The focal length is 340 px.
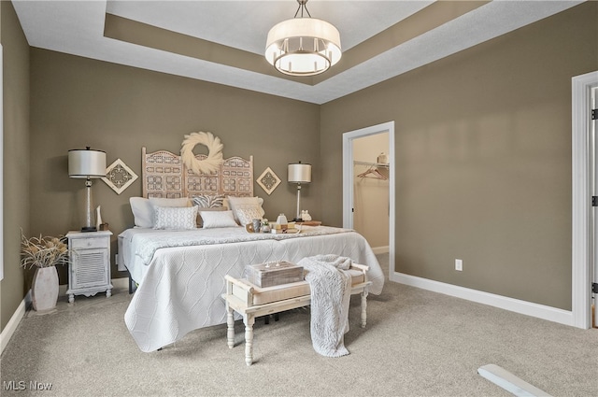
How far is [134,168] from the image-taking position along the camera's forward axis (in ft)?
13.8

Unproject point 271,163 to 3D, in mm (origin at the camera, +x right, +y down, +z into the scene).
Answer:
(-430, -554, 5316)

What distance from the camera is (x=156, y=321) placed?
2.34 metres

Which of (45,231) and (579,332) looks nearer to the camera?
(579,332)

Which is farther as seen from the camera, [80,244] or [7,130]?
[80,244]

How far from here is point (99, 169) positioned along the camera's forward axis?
143 inches

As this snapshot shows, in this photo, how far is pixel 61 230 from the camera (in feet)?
12.4

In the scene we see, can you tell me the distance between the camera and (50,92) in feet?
12.3

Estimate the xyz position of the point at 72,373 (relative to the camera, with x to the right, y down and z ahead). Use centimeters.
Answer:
(-138, 107, 208)

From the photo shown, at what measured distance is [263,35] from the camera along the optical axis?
3887mm

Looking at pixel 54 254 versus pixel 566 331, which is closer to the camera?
pixel 566 331

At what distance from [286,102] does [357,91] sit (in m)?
1.14

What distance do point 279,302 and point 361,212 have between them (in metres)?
4.32

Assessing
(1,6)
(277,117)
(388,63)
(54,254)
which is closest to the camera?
(1,6)

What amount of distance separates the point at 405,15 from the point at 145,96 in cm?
317

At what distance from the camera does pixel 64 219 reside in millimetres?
3803

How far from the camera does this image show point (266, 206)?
17.3 ft

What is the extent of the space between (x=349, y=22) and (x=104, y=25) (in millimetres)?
2435

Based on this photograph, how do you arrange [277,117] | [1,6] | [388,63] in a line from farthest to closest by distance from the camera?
[277,117], [388,63], [1,6]

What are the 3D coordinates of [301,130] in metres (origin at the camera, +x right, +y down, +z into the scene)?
(0.04, -1.13, 5.64)

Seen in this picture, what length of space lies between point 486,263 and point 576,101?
1665mm

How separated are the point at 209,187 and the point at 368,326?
286 centimetres

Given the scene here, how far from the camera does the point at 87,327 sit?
2.82 meters
